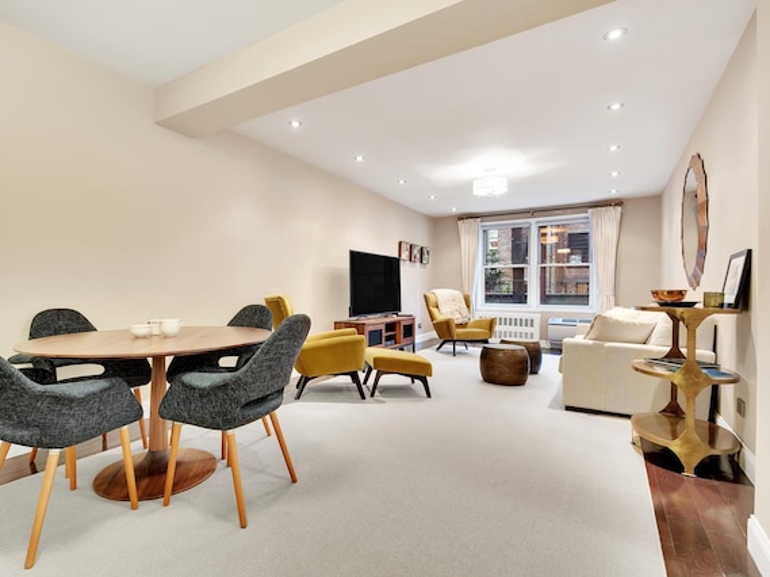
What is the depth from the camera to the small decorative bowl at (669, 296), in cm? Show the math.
Opposite edges: (651, 294), (687, 294)
Actual size across the line of sight ≈ 22.4 cm
Apparent size = 687 - 651 = 36 px
Focal length ≈ 400 px
Distance = focal length · actual size / apparent size = 400 · 22.4 / 36 = 248.9 cm
